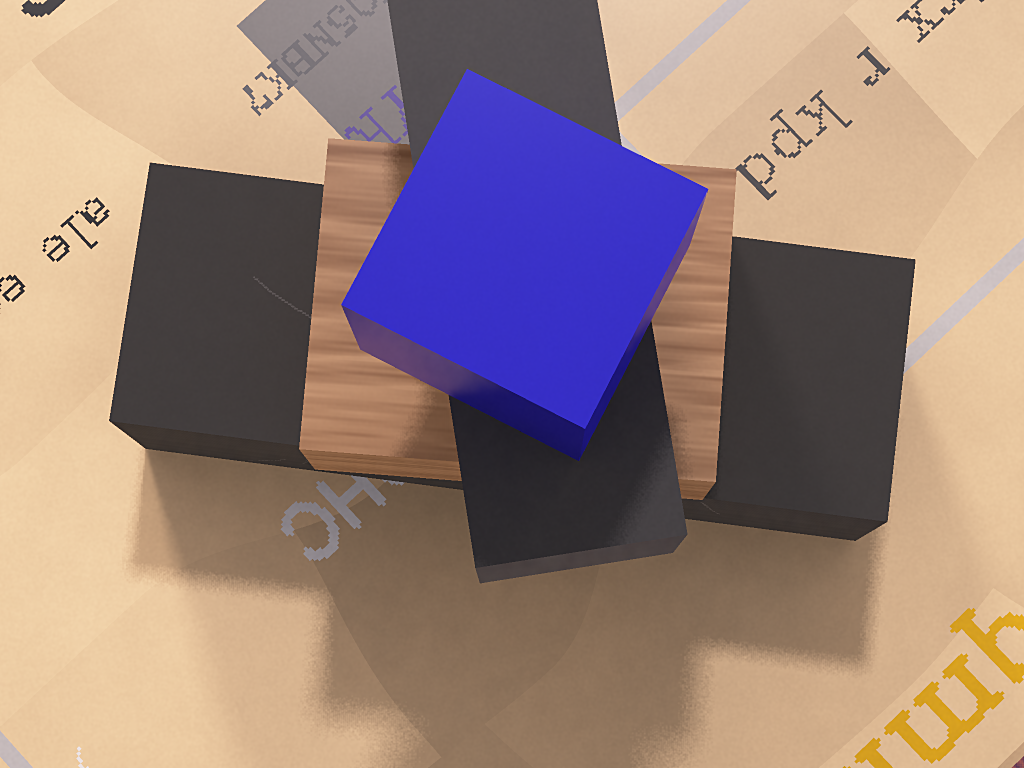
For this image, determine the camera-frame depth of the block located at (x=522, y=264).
That's 28.7 centimetres.

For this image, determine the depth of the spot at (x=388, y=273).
That's 28.7 centimetres.

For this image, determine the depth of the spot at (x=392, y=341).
That's 29.5 centimetres.

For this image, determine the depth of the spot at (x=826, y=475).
That's 37.6 centimetres.

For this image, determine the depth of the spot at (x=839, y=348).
That's 37.9 centimetres.

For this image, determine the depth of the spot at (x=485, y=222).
That's 28.8 centimetres.

